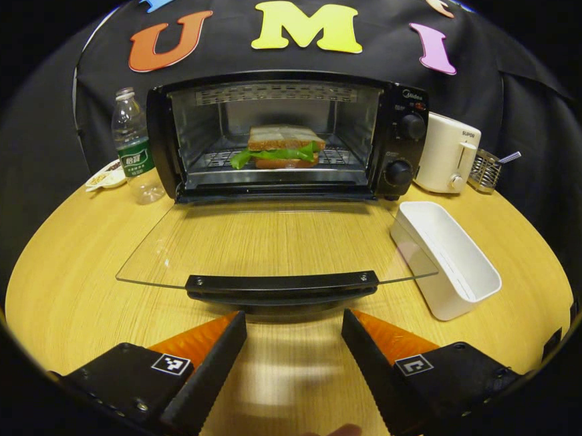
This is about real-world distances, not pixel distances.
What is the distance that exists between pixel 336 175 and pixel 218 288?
8.21 inches

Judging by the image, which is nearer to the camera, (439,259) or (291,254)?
(439,259)

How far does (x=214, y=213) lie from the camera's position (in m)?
0.270

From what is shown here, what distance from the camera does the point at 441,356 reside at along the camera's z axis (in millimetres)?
56

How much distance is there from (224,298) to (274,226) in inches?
4.97

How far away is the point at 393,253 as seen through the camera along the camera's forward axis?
0.204 m

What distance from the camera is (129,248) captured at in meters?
0.217

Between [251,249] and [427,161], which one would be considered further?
[427,161]

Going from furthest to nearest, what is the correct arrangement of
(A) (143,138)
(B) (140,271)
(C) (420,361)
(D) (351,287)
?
(A) (143,138), (B) (140,271), (D) (351,287), (C) (420,361)

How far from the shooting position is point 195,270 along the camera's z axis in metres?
0.193

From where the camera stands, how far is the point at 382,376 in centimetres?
6.3

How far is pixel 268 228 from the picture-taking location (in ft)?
0.796

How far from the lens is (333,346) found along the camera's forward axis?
13.2 cm

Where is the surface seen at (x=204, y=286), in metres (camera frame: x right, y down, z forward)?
(-0.059, 0.052, 0.129)

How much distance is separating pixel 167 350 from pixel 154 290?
0.117 metres

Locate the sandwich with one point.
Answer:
(280, 147)

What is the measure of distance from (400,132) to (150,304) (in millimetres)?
325

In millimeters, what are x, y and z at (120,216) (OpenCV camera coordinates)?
(-282, -6, 271)
